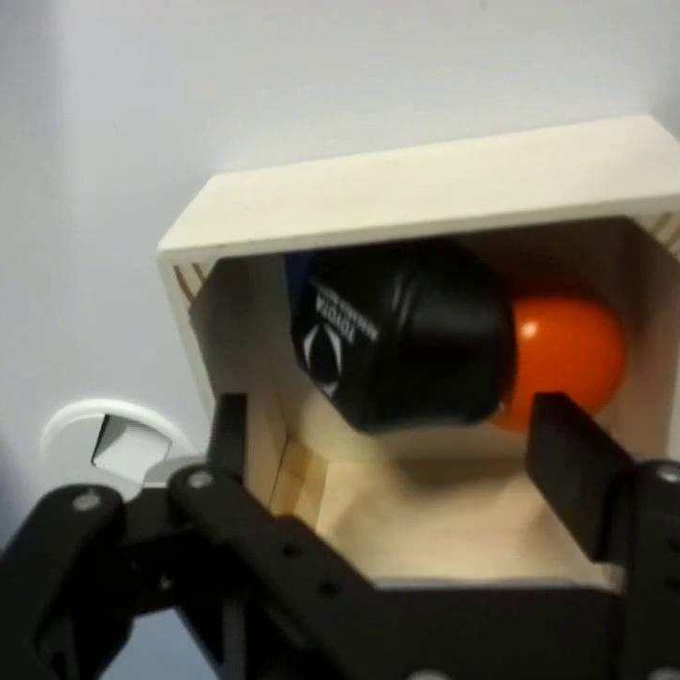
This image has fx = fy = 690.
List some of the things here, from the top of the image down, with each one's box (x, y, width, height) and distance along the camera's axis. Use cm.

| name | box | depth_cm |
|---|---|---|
| orange ball | [491, 296, 135, 136] | 19.1 |
| white round cable grommet | [40, 399, 157, 101] | 32.1 |
| wooden block | [269, 439, 59, 90] | 27.4 |

